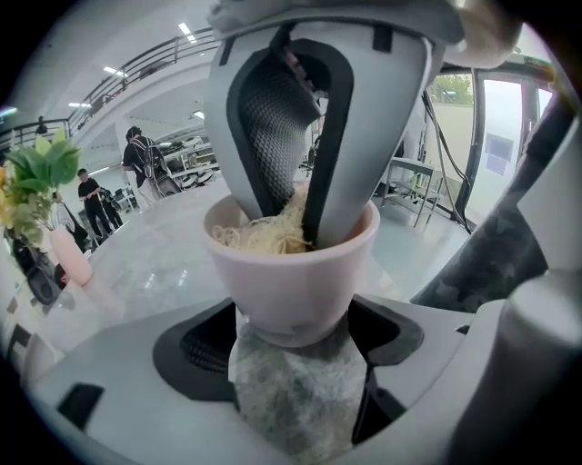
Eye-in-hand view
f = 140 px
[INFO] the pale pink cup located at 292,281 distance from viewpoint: 1.7 in
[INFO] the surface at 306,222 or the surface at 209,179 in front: the surface at 306,222
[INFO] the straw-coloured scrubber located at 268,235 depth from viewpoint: 2.2 in
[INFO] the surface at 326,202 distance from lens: 2.4 in
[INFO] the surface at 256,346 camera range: 3.4 in
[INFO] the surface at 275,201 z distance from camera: 3.2 in
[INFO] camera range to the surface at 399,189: 77.6 in
